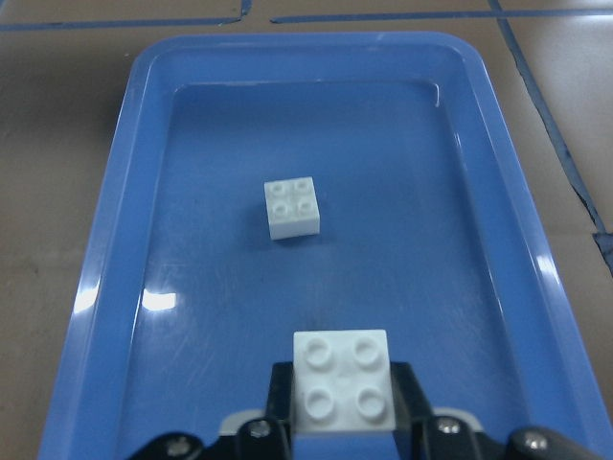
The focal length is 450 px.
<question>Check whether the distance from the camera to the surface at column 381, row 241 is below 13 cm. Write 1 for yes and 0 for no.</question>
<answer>0</answer>
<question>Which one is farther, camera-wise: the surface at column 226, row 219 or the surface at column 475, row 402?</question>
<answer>the surface at column 226, row 219</answer>
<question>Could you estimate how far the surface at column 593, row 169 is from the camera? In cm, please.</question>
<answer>32.6 cm</answer>
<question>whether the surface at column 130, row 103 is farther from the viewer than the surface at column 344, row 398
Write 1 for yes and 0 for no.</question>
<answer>1</answer>
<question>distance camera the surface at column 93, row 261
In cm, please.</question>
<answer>25.0 cm</answer>
